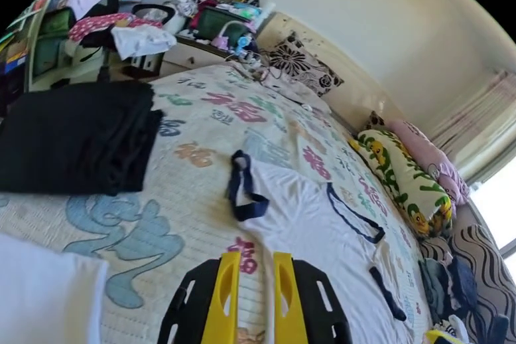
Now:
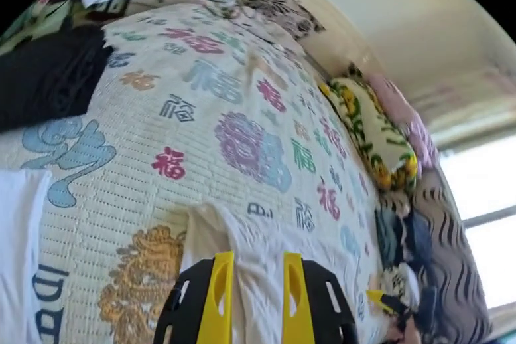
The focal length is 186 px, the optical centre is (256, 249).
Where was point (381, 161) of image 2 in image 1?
[417, 210]
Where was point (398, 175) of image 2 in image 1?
[435, 220]
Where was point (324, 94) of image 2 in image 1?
[355, 150]
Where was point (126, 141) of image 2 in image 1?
[193, 230]
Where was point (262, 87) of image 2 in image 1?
[308, 156]
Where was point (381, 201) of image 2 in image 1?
[422, 251]
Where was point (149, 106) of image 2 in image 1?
[212, 187]
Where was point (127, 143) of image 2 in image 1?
[195, 233]
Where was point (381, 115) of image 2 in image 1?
[411, 162]
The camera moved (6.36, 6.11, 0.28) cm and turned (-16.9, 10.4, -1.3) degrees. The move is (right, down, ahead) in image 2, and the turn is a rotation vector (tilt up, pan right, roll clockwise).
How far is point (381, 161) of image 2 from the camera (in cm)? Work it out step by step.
Match in image 1: (417, 210)
Lens distortion: too large to triangulate
Depth by eye ≈ 102.4 cm
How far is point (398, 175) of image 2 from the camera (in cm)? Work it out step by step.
Match in image 1: (435, 220)
Lens distortion: too large to triangulate
Depth by eye ≈ 113.1 cm
